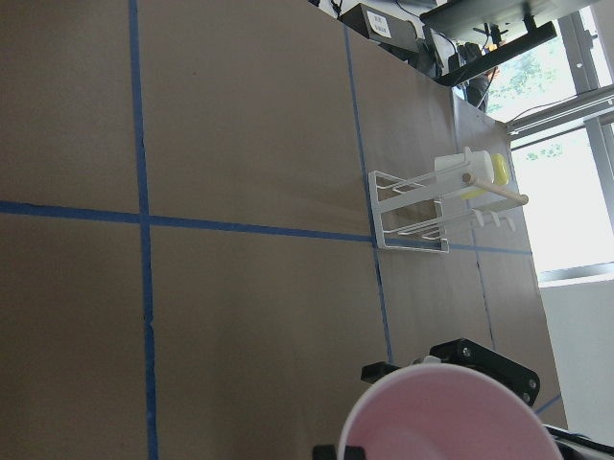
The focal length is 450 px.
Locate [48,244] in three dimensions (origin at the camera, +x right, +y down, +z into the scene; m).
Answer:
(-0.219, 0.010, 0.377)

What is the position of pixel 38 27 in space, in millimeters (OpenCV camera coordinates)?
(-248, -190, 409)

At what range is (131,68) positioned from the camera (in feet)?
1.55

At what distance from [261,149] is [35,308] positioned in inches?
12.84

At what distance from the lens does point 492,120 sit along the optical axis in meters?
1.31

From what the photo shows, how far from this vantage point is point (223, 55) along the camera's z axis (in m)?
0.57

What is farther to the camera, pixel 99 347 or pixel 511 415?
pixel 99 347

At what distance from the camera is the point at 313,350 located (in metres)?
0.58

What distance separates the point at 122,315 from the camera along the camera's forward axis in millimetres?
409

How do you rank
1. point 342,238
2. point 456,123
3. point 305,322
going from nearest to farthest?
1. point 305,322
2. point 342,238
3. point 456,123

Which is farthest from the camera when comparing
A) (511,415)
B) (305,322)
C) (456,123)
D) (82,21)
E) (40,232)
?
(456,123)

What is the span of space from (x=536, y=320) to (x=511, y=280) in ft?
0.56

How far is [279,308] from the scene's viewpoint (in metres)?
0.55

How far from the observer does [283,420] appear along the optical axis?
51.8 centimetres

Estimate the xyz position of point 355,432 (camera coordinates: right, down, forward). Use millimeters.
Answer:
(22, 91, 203)

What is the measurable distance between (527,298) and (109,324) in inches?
43.79

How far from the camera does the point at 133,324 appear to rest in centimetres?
41.6

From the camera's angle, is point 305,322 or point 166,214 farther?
point 305,322

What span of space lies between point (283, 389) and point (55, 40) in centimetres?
43.6

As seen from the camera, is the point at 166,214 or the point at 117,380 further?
the point at 166,214

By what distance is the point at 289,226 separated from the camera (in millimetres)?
594

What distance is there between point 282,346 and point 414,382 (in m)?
0.35

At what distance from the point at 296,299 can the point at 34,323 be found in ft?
0.99
